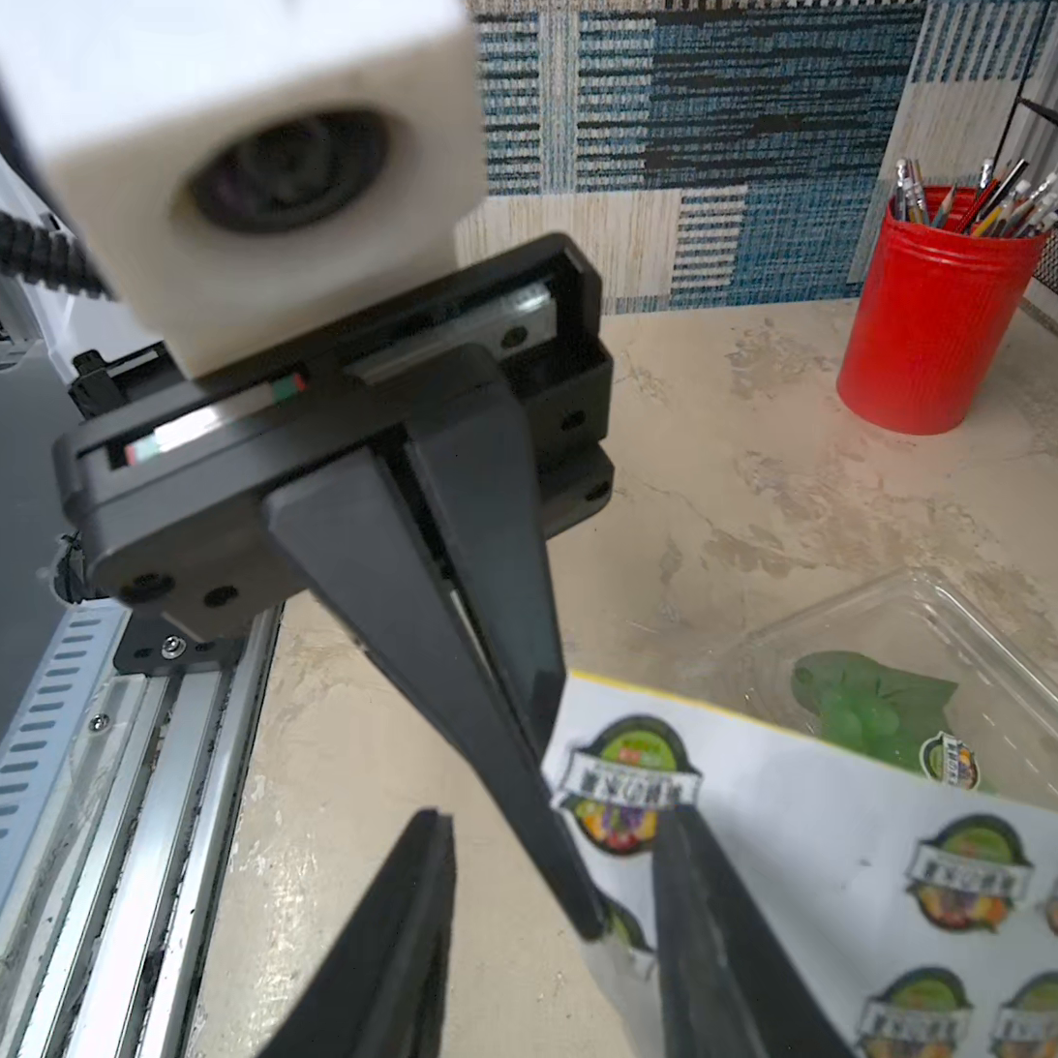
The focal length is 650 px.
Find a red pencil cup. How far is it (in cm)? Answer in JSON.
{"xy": [944, 287], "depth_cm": 47.2}
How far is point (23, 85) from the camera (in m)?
0.041
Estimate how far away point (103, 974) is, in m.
0.289
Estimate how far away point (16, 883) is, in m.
0.312
